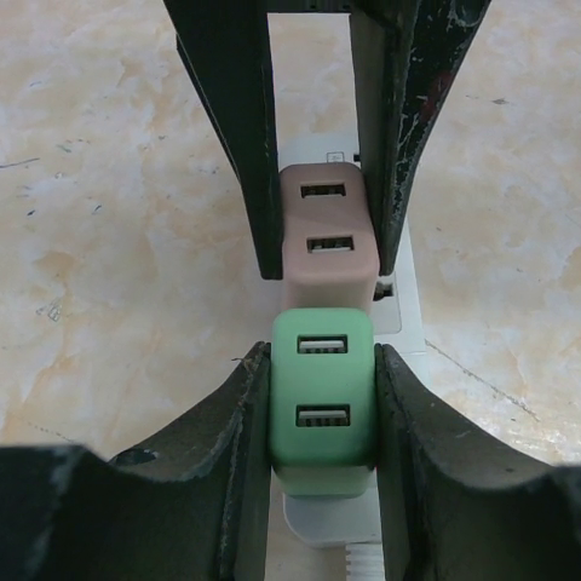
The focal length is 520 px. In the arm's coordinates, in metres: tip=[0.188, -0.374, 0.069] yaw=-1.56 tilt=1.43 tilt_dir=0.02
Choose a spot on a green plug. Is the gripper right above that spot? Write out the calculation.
Green plug: pixel (321, 406)
Spot straight below the gripper: (325, 358)
Gap right in the picture ≈ 0.002 m
Gap up in the picture ≈ -0.021 m
Picture right, in the arm's axes = (cos(yaw), sin(yaw)) = (cos(-1.56), sin(-1.56)) = (0.011, -1.000)
Picture up, in the arm's axes = (-sin(yaw), cos(yaw)) = (1.000, 0.011)
Move = gap right * picture right + gap up * picture up = 0.002 * (0.011, -1.000) + (-0.021) * (1.000, 0.011) = (-0.021, -0.002) m
Target = tip + move = (0.188, -0.374) + (-0.021, -0.002) = (0.167, -0.376) m
Length of the move = sqrt((-0.021)^2 + (-0.002)^2) = 0.021 m
Lined up (within 0.02 m)? 0.021 >= 0.02, so no
